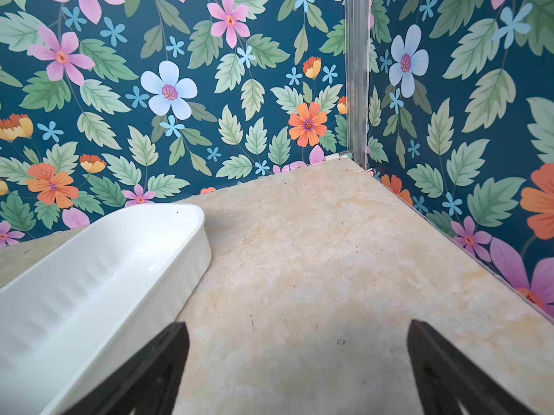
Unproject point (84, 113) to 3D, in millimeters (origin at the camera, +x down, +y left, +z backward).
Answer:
(-149, 324, -404)

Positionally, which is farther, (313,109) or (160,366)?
(313,109)

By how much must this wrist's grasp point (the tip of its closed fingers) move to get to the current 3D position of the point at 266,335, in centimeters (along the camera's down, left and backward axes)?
(6.5, 1.3, -12.9)

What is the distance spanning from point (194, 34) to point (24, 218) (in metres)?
0.46

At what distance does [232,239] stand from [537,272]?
0.36 meters

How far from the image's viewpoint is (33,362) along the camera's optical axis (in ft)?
0.80

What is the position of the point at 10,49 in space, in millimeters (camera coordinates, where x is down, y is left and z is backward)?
(-214, 388, -351)

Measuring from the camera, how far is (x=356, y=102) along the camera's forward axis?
1.524 ft

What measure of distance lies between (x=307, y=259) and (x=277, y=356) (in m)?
0.11

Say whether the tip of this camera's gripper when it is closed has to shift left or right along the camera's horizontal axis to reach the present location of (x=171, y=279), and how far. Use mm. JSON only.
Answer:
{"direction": "left", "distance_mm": 105}

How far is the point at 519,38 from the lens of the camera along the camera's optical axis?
8.05 inches

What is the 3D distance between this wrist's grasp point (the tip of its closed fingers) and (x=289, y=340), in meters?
0.14

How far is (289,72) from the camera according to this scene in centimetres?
43.1

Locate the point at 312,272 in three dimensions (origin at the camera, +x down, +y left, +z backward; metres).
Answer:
(0.071, -0.043, -0.274)

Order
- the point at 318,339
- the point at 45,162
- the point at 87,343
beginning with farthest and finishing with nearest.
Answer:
1. the point at 45,162
2. the point at 87,343
3. the point at 318,339

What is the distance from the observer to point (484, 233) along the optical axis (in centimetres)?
28.3

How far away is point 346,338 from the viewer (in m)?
0.21

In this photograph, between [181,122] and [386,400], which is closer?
[386,400]

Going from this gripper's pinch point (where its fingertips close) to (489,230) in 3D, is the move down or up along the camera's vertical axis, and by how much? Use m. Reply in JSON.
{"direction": "up", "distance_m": 0.023}

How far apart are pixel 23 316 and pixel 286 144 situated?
1.431ft

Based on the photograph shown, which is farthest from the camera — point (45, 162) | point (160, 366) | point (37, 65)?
point (45, 162)

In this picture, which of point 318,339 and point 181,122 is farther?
point 181,122

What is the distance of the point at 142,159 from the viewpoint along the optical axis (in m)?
0.46

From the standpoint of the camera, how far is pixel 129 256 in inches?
13.52

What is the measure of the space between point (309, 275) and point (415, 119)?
0.28 metres

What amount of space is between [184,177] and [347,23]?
0.41 m

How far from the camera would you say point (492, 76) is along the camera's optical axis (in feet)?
0.77
